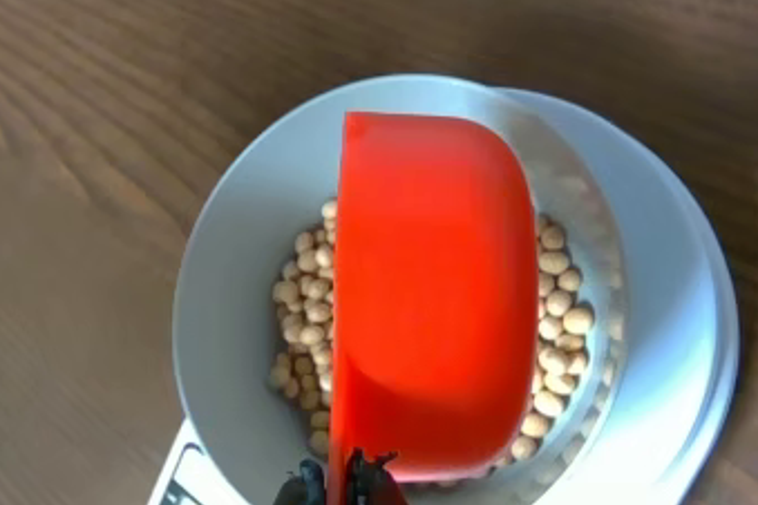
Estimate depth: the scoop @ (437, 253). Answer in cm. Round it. Roughly 11 centimetres from the viewpoint.
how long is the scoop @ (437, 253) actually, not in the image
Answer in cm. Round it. Somewhere around 6 centimetres.
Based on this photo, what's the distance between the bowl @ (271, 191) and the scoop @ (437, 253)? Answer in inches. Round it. Roughly 4 inches in a straight line.
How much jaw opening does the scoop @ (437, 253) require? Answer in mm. 33 millimetres or so.
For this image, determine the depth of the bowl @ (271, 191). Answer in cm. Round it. 21 centimetres.
